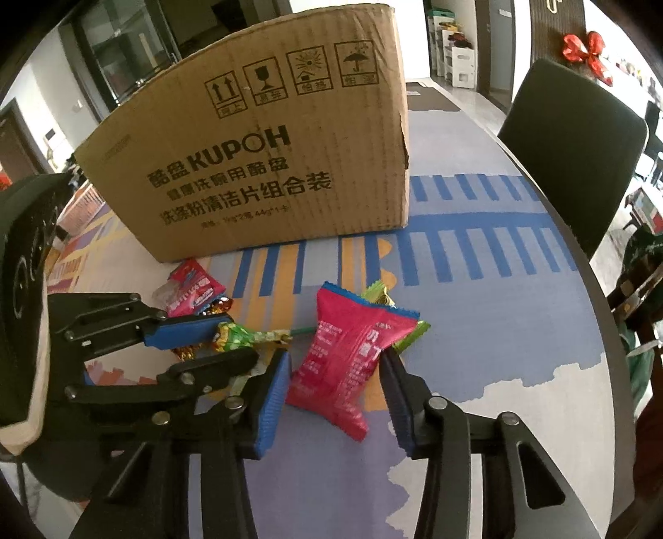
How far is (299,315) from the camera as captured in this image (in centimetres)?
16.2

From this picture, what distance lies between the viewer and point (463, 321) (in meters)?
0.138

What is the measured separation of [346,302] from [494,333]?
0.092 meters

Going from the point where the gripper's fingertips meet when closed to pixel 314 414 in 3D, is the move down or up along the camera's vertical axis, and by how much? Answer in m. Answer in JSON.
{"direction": "down", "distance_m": 0.034}

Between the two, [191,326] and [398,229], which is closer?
[191,326]

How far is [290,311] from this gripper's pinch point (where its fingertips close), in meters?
0.051

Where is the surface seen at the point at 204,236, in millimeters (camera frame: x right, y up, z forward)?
(-103, 39, 180)

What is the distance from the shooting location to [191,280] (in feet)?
0.574

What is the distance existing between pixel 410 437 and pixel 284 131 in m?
0.141

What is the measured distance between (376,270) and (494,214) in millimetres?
113

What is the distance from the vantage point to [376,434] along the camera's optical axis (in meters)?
0.116

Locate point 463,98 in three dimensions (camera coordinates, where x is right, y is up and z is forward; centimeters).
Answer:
(144.4, 210.1, 202.3)

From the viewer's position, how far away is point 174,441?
5.5cm

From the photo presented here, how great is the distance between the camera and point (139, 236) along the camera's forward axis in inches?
6.82

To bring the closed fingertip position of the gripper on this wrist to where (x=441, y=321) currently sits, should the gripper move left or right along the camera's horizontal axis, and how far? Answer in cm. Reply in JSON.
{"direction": "right", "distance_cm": 6.2}

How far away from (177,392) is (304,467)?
0.077 m

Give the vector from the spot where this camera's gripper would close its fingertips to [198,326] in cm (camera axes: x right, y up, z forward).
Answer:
(-8.3, 1.2, 0.7)

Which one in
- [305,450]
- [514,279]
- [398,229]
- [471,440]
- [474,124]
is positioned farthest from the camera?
[474,124]

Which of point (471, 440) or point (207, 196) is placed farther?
point (207, 196)

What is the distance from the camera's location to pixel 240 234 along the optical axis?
181 millimetres

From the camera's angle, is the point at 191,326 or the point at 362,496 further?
the point at 191,326

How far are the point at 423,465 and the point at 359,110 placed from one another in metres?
0.179

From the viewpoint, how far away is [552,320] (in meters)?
0.122

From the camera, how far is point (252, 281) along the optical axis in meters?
0.183

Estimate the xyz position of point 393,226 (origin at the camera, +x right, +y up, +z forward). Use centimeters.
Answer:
(4.1, 4.2, 17.4)

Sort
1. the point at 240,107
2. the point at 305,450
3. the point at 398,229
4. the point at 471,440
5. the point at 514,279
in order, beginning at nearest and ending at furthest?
the point at 471,440 < the point at 240,107 < the point at 305,450 < the point at 514,279 < the point at 398,229

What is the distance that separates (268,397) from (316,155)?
11.8cm
